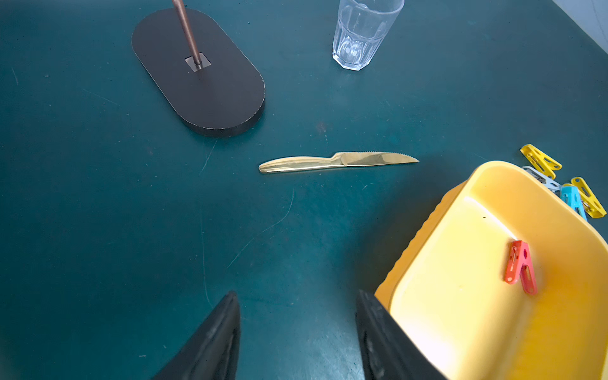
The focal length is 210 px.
How far is the gold knife laterally from where the fingertips are? Tell me briefly. 5.8 cm right.
The yellow clothespin located at (541, 161) within 81 cm of the fingers' ends? Return a boolean. True
Along the gripper's pointing direction, how far is the fingertip plane from the gold knife? Answer in a sentence. It's 20.4 cm.
